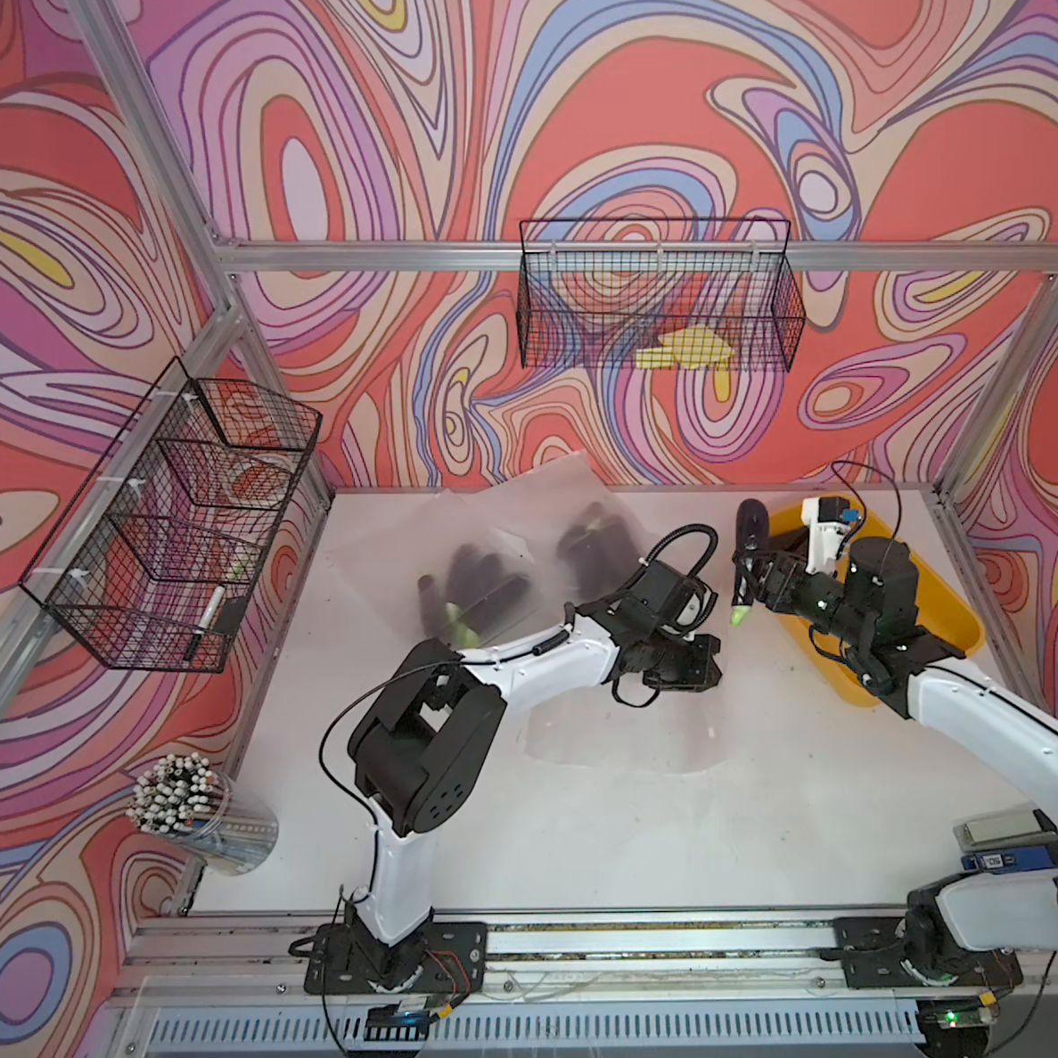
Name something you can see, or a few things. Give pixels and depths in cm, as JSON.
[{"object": "yellow item in basket", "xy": [689, 347], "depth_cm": 92.7}, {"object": "clear cup of sticks", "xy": [186, 799], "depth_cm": 69.3}]
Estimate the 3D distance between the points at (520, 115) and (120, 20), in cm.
43.7
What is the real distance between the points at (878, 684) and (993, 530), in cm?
65.9
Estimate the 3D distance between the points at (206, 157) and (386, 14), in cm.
29.4
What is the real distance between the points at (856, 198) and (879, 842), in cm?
85.2
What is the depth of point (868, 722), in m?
0.936
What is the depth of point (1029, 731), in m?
0.510
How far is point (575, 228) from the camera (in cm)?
91.0
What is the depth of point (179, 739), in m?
0.858
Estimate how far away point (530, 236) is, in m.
0.920
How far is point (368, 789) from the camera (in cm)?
53.6
